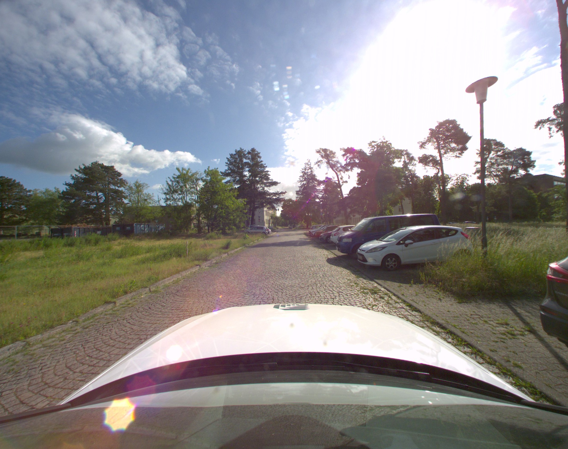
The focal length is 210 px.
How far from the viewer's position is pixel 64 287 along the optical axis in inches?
210

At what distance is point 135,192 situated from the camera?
55.1 m

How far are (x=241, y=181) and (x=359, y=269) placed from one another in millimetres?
44557

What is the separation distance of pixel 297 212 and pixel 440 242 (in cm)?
6955

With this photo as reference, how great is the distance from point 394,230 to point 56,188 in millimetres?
81796

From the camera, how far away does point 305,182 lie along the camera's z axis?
7766cm

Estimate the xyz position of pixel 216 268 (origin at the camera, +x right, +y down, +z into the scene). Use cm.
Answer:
(-274, 169, 811)

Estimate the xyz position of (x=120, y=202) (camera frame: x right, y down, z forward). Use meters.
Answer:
(-45.10, -5.49, 57.10)

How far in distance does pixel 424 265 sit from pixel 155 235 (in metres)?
28.0

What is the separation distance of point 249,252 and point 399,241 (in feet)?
26.0

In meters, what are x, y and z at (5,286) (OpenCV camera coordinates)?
(-7.50, 1.66, 5.64)

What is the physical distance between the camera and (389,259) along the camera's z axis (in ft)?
23.8

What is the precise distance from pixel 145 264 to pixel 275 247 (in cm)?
786

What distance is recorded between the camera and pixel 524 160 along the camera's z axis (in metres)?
48.4

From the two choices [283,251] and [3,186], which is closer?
[283,251]

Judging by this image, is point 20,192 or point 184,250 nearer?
point 184,250

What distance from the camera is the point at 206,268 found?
8683 millimetres

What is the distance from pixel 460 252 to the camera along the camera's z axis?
240 inches

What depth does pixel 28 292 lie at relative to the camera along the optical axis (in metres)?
5.15

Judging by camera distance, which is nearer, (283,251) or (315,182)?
(283,251)

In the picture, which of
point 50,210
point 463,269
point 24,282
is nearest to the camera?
point 463,269

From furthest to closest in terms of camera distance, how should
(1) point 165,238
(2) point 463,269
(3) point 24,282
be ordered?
1. (1) point 165,238
2. (3) point 24,282
3. (2) point 463,269

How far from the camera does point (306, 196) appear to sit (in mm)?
77410
